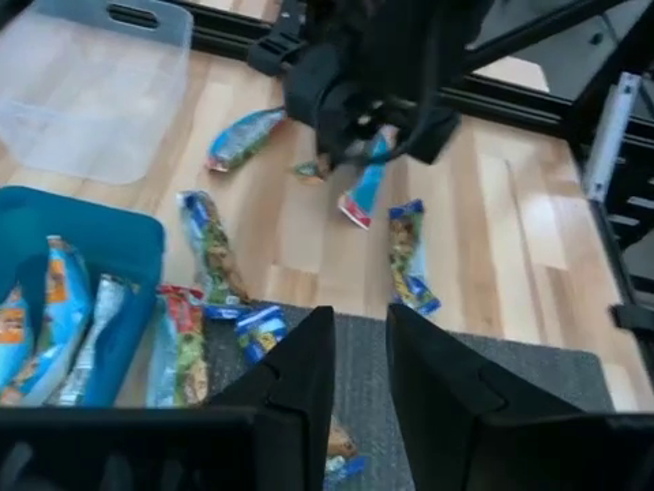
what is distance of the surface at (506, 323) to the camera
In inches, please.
16.3
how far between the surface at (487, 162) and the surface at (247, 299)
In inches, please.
14.0
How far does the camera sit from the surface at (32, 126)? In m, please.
0.385
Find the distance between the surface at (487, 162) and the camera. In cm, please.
55.0
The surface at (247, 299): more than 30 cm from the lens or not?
yep
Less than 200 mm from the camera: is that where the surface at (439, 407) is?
yep
